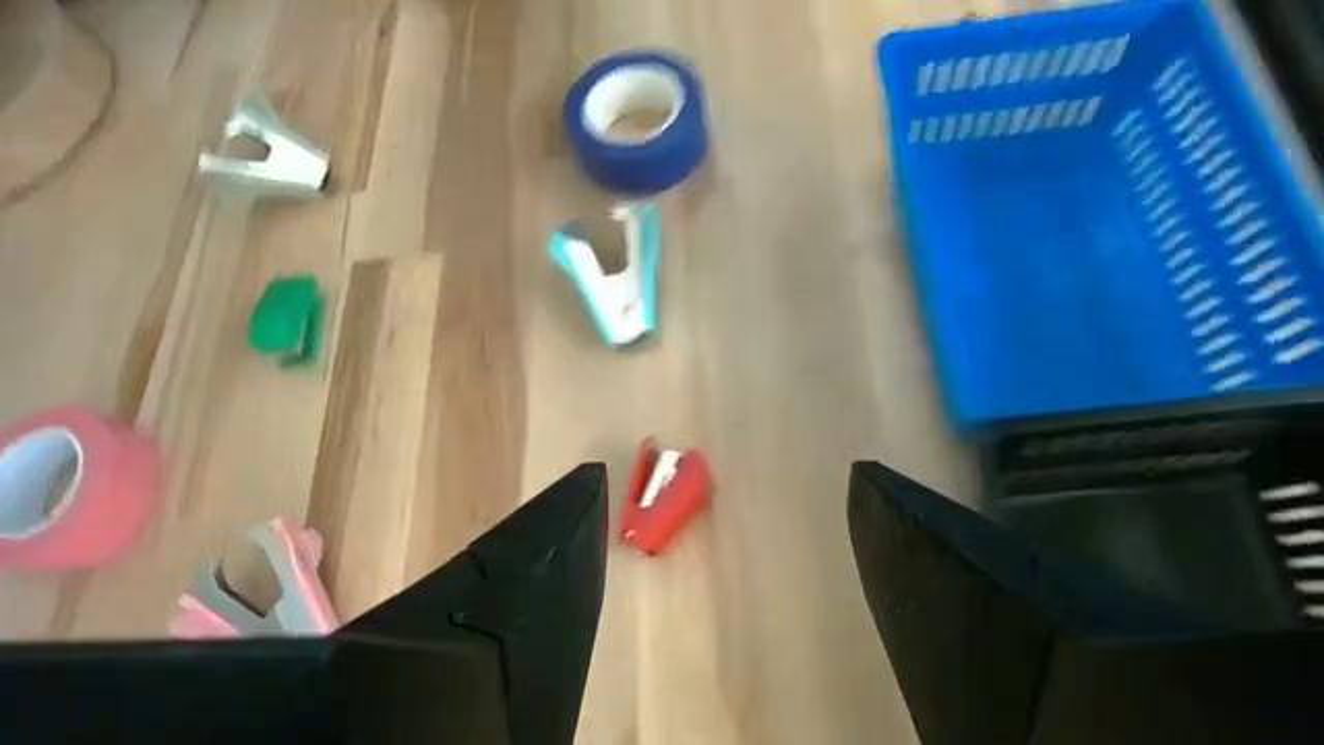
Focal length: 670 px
the teal staple remover @ x=611, y=280 ↔ the black basket @ x=1159, y=541 distance ... 21.3 cm
est. length of the small red stapler @ x=663, y=497 ... 3.8 cm
greater camera distance (the teal staple remover @ x=611, y=280, the small red stapler @ x=663, y=497) ... The teal staple remover
width of the small red stapler @ x=663, y=497 in scene ... 2.5 cm
which farther the blue tape @ x=636, y=118 vs the black basket @ x=1159, y=541 ... The blue tape
the small red stapler @ x=663, y=497 ↔ the blue tape @ x=636, y=118 distance ... 17.4 cm
